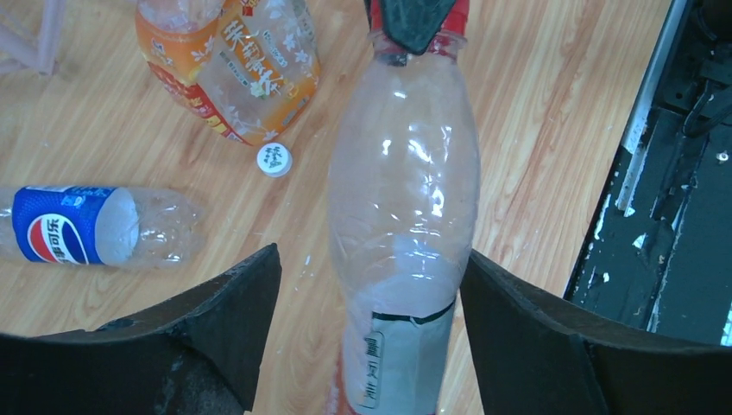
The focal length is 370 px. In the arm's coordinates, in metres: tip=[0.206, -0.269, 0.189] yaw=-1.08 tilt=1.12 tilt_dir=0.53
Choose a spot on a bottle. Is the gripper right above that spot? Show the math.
Bottle: at (404, 173)
Going straight down, the gripper lands at: (369, 254)
Error right in the picture ≈ 0.013 m
Error up in the picture ≈ 0.019 m
Picture right, in the arm's axes = (cos(yaw), sin(yaw)) = (cos(-1.08), sin(-1.08)) = (0.471, -0.882)
Picture up, in the arm's axes = (-sin(yaw), cos(yaw)) = (0.882, 0.471)
Move = error right * picture right + error up * picture up = 0.013 * (0.471, -0.882) + 0.019 * (0.882, 0.471) = (0.023, -0.003) m
New position = tip + move = (0.206, -0.269) + (0.023, -0.003) = (0.229, -0.272) m
Distance to move = sqrt(0.023^2 + (-0.003)^2) = 0.023 m
Lined up (within 0.02 m)? 0.023 >= 0.02, so no
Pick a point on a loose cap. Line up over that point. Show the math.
Loose cap: at (275, 159)
Going straight down, the gripper lands at: (369, 254)
Error right in the picture ≈ -0.099 m
Error up in the picture ≈ 0.104 m
Picture right, in the arm's axes = (cos(yaw), sin(yaw)) = (cos(-1.08), sin(-1.08)) = (0.471, -0.882)
Picture up, in the arm's axes = (-sin(yaw), cos(yaw)) = (0.882, 0.471)
Move = error right * picture right + error up * picture up = -0.099 * (0.471, -0.882) + 0.104 * (0.882, 0.471) = (0.045, 0.136) m
New position = tip + move = (0.206, -0.269) + (0.045, 0.136) = (0.251, -0.133) m
Distance to move = sqrt(0.045^2 + 0.136^2) = 0.143 m
Lined up before the move (within 0.02 m)? 0.143 >= 0.02, so no
